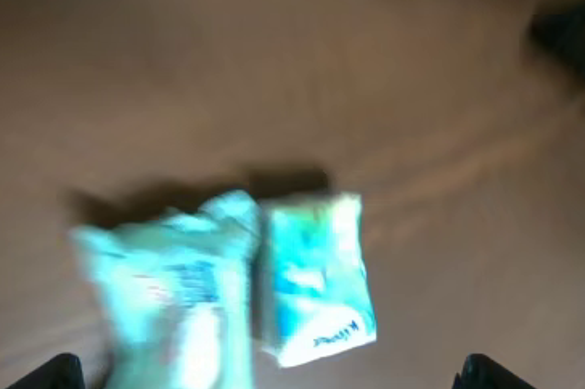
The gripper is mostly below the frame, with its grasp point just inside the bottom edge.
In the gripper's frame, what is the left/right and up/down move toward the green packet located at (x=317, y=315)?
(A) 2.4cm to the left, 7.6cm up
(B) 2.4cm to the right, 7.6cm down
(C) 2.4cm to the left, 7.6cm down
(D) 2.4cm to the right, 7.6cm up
B

